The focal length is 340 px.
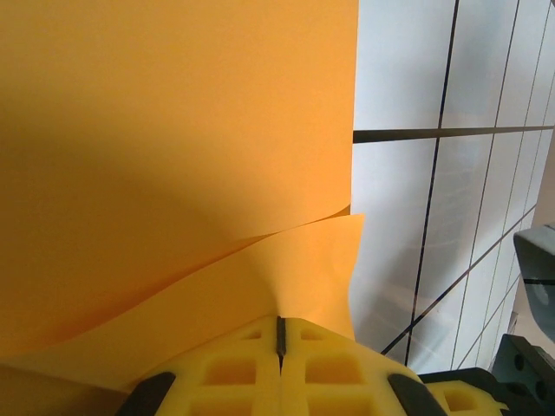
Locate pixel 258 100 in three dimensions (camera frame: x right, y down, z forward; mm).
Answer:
(-4, -24, 76)

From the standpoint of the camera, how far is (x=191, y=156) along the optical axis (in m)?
0.066

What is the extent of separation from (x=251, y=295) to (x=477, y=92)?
0.174 meters

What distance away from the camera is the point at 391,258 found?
145mm

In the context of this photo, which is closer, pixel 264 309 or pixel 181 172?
pixel 181 172

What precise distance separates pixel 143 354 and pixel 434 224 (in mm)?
155

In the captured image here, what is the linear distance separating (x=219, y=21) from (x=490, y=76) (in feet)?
0.626

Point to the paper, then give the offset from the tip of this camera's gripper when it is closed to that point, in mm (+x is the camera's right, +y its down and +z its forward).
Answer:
[173, 156], offset (-20, -44, -30)

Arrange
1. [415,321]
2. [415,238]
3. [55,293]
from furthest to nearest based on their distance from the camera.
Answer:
1. [415,321]
2. [415,238]
3. [55,293]

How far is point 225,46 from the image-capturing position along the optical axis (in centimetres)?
6.7

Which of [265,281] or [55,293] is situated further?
[265,281]

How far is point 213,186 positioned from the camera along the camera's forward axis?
71 mm

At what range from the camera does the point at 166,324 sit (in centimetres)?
6.8

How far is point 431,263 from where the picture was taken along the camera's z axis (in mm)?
185

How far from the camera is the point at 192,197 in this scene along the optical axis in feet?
0.223

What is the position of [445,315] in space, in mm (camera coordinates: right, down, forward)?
(113, 71, 228)

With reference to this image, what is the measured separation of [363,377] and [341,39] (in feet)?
0.270

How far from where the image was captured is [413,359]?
19.6cm
